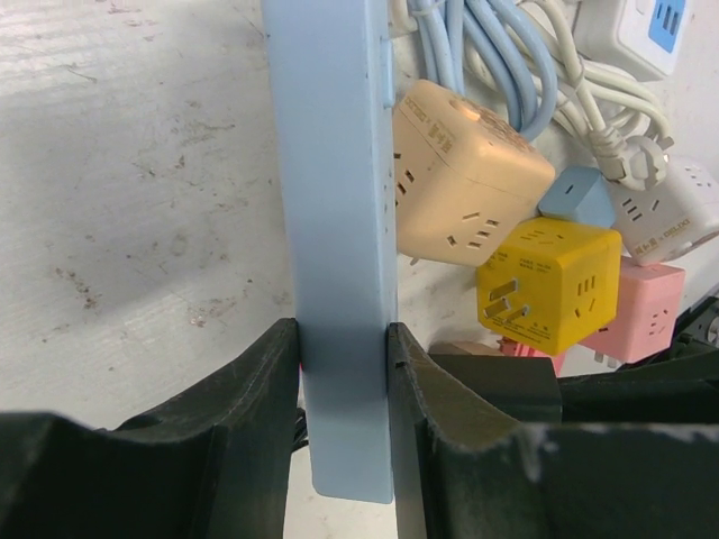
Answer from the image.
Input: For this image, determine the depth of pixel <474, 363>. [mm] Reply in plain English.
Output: Measured from the camera, pixel <474, 363> is 159 millimeters away.
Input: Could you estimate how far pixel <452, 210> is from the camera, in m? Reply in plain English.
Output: From where the picture was taken, pixel <452, 210> is about 0.193 meters away.
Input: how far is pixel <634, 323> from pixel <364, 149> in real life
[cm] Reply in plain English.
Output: A string stretched from pixel <364, 149> to pixel <634, 323> would measure 27.0 centimeters.
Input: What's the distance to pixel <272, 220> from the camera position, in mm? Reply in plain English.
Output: The camera sees pixel <272, 220> at a depth of 218 millimeters.
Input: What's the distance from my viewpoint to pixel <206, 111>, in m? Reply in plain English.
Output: Pixel <206, 111> lies at roughly 0.191 meters from the camera.
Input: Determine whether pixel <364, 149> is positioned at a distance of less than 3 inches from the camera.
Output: no
